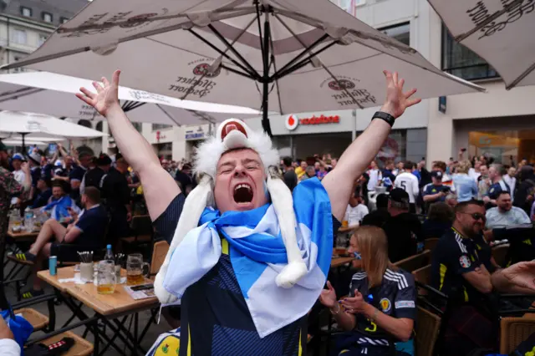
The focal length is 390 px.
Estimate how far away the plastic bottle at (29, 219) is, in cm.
590.2
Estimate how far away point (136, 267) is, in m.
3.32
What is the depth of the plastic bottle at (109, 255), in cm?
344.1
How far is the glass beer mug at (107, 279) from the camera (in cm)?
308.4
